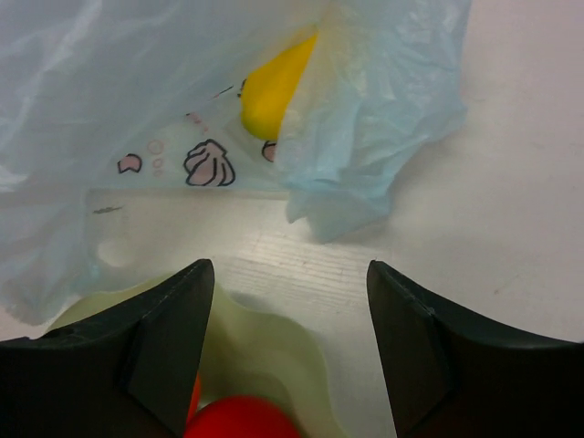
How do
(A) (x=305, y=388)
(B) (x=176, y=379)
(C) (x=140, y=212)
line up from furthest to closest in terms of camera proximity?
(C) (x=140, y=212)
(A) (x=305, y=388)
(B) (x=176, y=379)

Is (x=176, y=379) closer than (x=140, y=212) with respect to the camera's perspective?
Yes

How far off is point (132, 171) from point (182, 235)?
0.257 ft

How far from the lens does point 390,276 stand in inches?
4.73

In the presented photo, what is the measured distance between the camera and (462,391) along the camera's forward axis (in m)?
0.07

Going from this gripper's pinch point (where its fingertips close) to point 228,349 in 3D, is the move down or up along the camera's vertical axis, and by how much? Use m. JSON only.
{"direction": "down", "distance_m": 0.060}

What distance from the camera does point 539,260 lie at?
22.8cm

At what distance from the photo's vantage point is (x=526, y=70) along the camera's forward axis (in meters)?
0.26

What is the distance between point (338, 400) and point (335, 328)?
0.146 feet

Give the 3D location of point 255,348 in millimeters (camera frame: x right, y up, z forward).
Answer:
(-19, -75, 205)

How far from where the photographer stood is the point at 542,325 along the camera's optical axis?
0.22 metres

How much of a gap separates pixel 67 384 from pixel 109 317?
32 mm

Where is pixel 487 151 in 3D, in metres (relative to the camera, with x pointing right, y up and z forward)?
(0.141, 0.047, 0.252)

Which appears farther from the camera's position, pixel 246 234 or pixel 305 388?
pixel 246 234

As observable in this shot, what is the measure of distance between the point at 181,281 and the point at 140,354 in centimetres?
3.6

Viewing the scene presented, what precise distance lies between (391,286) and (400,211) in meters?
0.15

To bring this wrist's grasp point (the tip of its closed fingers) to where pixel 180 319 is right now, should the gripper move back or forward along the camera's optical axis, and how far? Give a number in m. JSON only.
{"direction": "back", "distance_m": 0.041}

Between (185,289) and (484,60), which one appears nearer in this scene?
(185,289)

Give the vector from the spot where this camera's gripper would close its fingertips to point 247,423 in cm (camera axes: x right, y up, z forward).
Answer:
(-2.1, -8.5, 3.4)

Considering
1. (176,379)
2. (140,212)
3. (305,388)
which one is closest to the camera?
(176,379)

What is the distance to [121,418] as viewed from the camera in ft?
0.24

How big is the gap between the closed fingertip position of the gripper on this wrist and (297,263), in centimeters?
11.1

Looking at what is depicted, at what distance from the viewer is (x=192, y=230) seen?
11.12 inches

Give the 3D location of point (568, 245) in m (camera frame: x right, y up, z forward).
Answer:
(0.179, -0.018, 0.226)

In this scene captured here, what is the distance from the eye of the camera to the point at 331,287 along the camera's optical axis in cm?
25.1

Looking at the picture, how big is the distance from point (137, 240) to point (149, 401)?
0.23m

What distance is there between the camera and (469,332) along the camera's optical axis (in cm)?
7.3
